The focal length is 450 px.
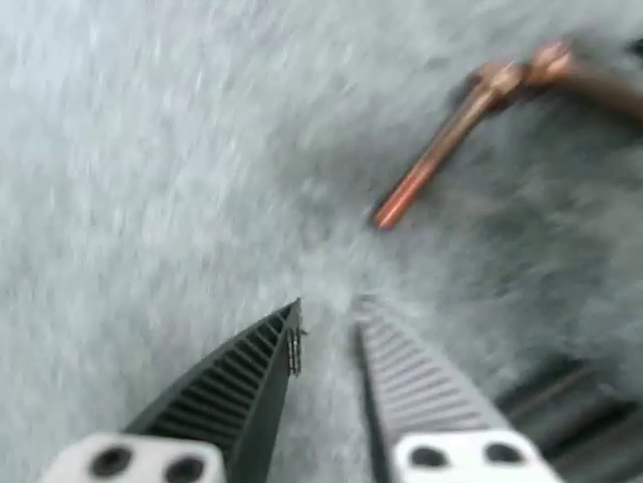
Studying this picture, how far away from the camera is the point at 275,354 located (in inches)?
4.27

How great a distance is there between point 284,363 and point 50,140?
0.758ft

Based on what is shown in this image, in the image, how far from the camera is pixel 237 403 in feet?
0.299

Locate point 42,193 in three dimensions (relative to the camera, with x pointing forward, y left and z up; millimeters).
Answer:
(262, 160, 28)

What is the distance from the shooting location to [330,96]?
20.8cm

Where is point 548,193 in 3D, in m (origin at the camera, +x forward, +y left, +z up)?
(0.168, -0.084, 0.018)

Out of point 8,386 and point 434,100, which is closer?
point 434,100

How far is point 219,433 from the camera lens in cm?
8.2

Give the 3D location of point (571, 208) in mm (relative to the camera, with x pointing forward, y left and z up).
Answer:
(164, -90, 12)

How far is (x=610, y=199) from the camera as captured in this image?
161 millimetres

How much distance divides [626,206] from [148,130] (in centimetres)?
22.1

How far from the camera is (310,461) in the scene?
7.04 inches

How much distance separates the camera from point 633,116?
0.161 meters

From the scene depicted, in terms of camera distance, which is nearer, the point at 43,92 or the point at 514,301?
the point at 514,301

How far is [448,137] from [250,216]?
3.67 inches

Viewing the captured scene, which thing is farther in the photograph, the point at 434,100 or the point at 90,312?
the point at 90,312

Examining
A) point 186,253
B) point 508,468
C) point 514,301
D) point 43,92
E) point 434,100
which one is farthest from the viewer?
point 43,92

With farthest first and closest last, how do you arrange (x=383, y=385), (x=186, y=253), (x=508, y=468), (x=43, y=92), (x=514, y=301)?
(x=43, y=92) → (x=186, y=253) → (x=514, y=301) → (x=383, y=385) → (x=508, y=468)

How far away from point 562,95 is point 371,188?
0.263ft

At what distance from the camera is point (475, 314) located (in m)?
0.168

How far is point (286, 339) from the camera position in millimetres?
121

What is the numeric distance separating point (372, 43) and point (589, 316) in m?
0.143

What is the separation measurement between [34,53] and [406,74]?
0.244 metres
